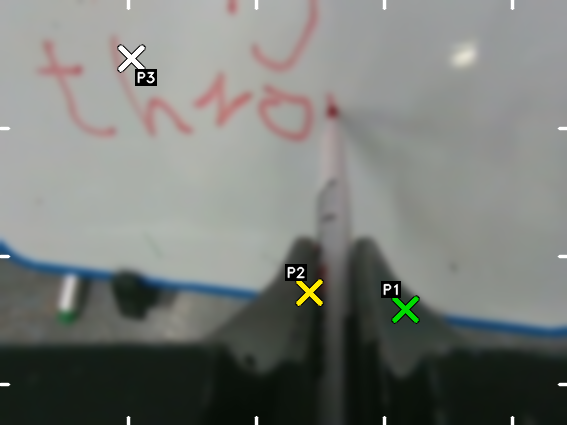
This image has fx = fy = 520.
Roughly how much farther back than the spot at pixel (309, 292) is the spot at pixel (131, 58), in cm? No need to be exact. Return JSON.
{"value_cm": 8}
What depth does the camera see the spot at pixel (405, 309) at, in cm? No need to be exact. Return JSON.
{"value_cm": 9}
